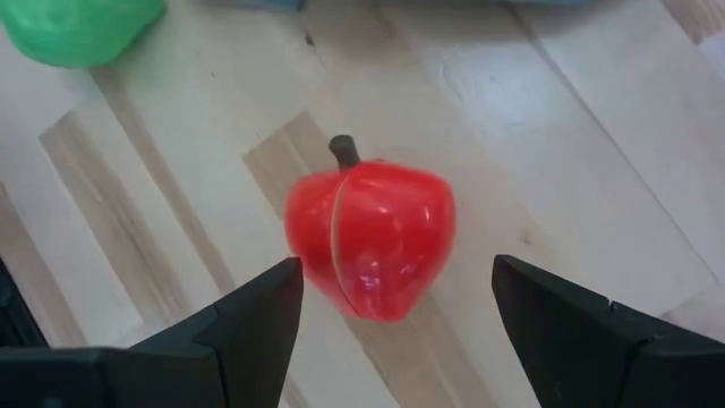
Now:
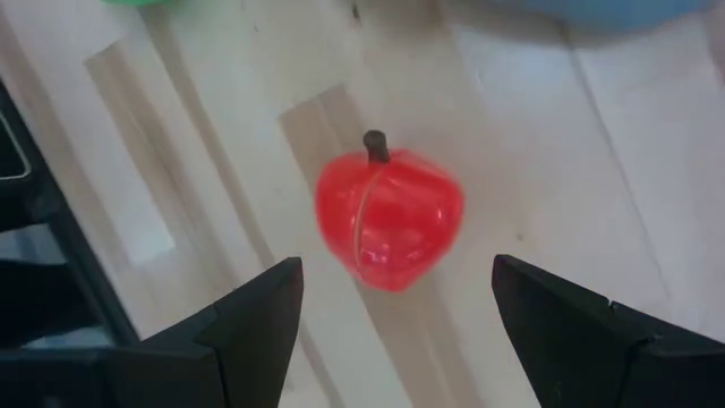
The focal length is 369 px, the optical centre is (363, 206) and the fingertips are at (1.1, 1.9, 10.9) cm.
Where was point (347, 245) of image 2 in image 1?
[329, 272]
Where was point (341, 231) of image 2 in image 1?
[320, 257]
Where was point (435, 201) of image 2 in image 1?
[420, 199]
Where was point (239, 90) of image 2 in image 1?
[200, 136]
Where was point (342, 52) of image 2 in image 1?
[302, 80]
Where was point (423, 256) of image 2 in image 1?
[417, 269]
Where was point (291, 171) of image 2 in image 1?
[263, 213]
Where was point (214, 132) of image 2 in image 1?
[177, 185]
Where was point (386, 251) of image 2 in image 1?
[376, 270]
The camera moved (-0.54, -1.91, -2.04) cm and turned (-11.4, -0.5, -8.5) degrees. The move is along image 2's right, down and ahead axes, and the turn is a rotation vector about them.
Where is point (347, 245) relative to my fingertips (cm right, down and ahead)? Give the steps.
Match in image 1: (329, 272)
Lens distortion: small
Without the rotation = (329, 272) rotated by (11.4, 0.5, 8.5) degrees = (329, 193)
Shift in y = 193 - 245 = -52 px
Pixels from centre = 193 - 206 = -13 px
Depth = (focal length · move down - pixels from centre · move ahead) / shift = (369 · (-1.91) - (-13) · (-2.04)) / (-52) = (-704.79 - 26.52) / (-52) = -731.31 / (-52) = 14.1 cm
Right of the camera = (x - centre x) · depth / focal length = (347 - 363) · 14.1 / 369 = -0.6 cm
Down from the camera = (y - centre y) · depth / focal length = (245 - 206) · 14.1 / 369 = 1.5 cm
From the fingertips = (right, down, depth) - fingertips = (-0.6, 1.5, 14.1) - (1.1, 1.9, 10.9) = (-1.7, -0.4, 3.2) cm
Would closing now pinch that exact spot? no
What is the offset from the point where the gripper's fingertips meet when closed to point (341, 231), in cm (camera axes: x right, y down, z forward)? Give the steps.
Match in image 1: (320, 257)
Lens distortion: small
Without the rotation = (320, 257) rotated by (11.4, 0.5, 8.5) degrees = (322, 177)
Shift in y = 177 - 231 = -54 px
Pixels from centre = 177 - 206 = -29 px
Depth = (focal length · move down - pixels from centre · move ahead) / shift = (369 · (-1.91) - (-29) · (-2.04)) / (-54) = (-704.79 - 59.16) / (-54) = -763.95 / (-54) = 14.1 cm
Right of the camera = (x - centre x) · depth / focal length = (341 - 363) · 14.1 / 369 = -0.8 cm
Down from the camera = (y - centre y) · depth / focal length = (231 - 206) · 14.1 / 369 = 1.0 cm
From the fingertips = (right, down, depth) - fingertips = (-0.8, 1.0, 14.1) - (1.1, 1.9, 10.9) = (-1.9, -0.9, 3.2) cm
Would closing now pinch that exact spot? no
